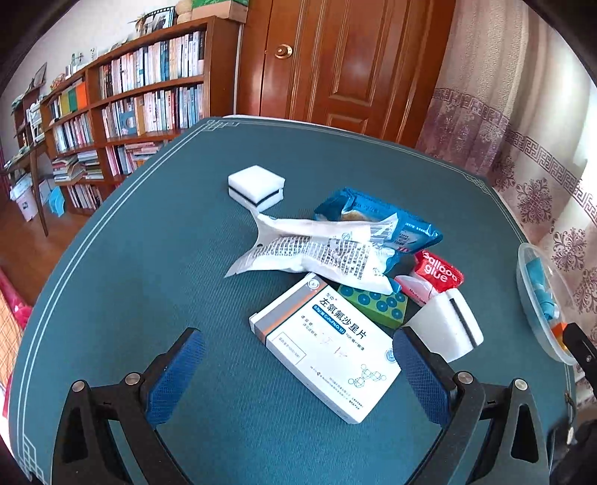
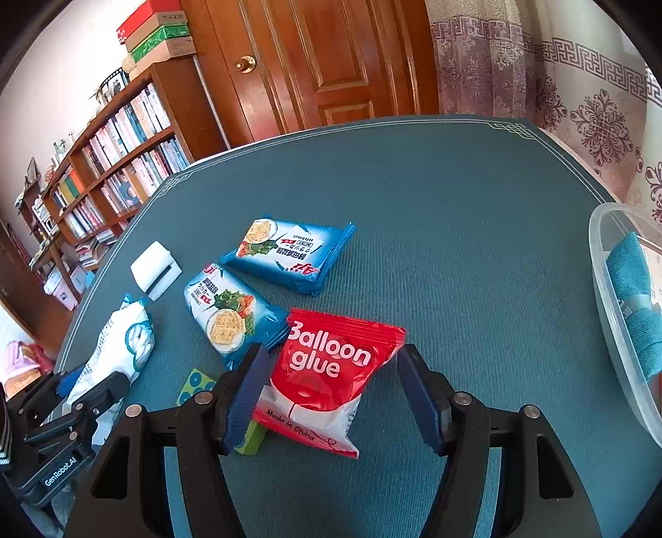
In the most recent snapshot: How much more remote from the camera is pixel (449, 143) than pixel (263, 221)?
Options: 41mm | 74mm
74mm
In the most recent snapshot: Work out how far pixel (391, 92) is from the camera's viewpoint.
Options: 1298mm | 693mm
693mm
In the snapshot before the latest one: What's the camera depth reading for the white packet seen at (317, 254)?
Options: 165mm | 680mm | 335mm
165mm
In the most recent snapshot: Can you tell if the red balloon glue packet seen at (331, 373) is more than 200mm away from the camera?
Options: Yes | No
No
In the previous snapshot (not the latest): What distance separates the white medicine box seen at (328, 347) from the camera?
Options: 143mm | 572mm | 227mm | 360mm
143mm
